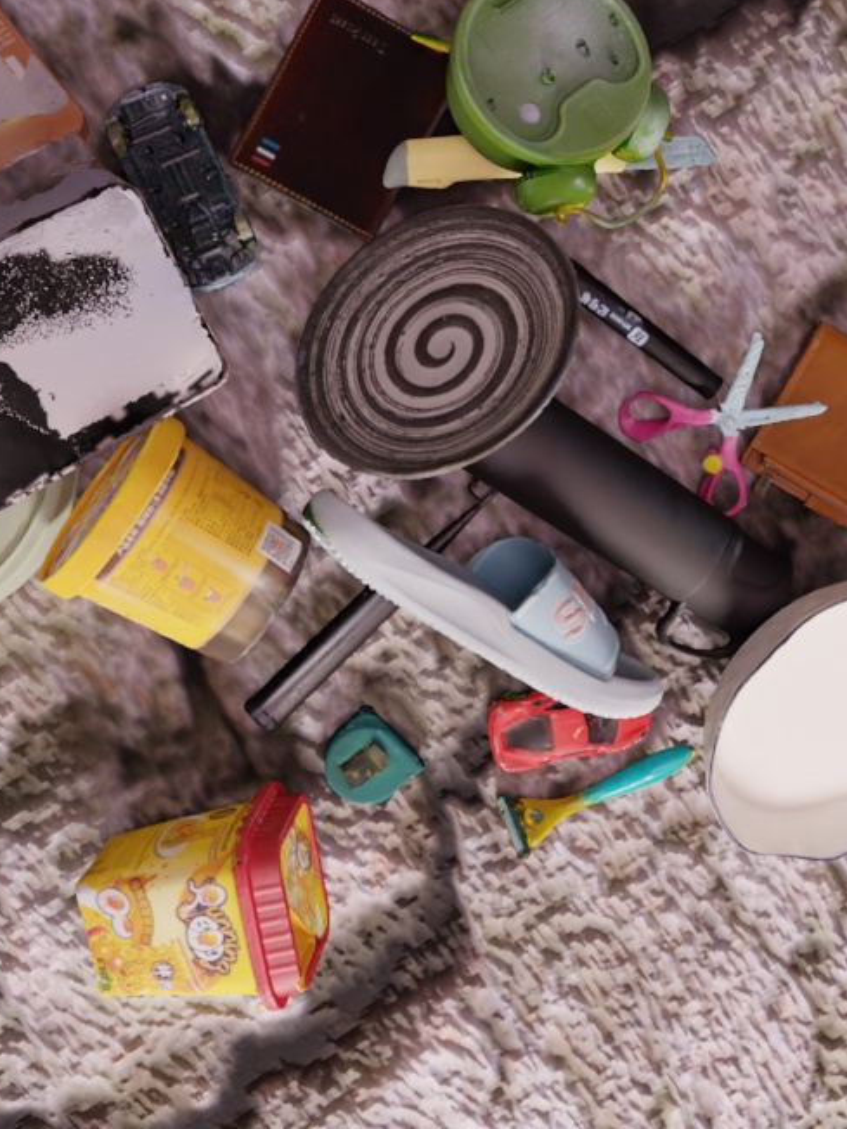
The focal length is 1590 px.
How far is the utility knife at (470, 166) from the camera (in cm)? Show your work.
Edges: (384, 169), (710, 145)
Real size across the view ≈ 19.5 cm
Size in the image = √((710 − 384)² + (169 − 145)²) = 327 px
Distance = focal length × real size ÷ size in the image = 1590 × 19.5 ÷ 327 = 94.8 cm
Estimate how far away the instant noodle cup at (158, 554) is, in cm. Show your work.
Edges: (84, 490), (270, 623)
Real size across the view ≈ 13.1 cm
Size in the image = √((270 − 84)² + (623 − 490)²) = 229 px
Distance = focal length × real size ÷ size in the image = 1590 × 13.1 ÷ 229 = 91.0 cm
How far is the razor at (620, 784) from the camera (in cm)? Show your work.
Edges: (502, 815), (693, 757)
Real size across the view ≈ 12.9 cm
Size in the image = √((693 − 502)² + (815 − 757)²) = 200 px
Distance = focal length × real size ÷ size in the image = 1590 × 12.9 ÷ 200 = 102.6 cm
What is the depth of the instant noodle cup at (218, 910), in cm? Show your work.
Edges: (75, 899), (328, 900)
Real size across the view ≈ 15.2 cm
Size in the image = √((328 − 75)² + (900 − 899)²) = 253 px
Distance = focal length × real size ÷ size in the image = 1590 × 15.2 ÷ 253 = 95.5 cm
